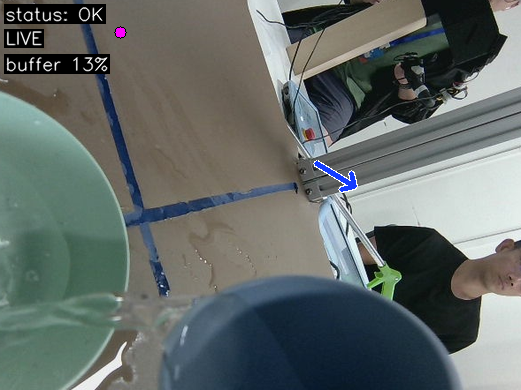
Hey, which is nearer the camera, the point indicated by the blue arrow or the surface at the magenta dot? the surface at the magenta dot
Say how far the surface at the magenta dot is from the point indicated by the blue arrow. 38.7 centimetres
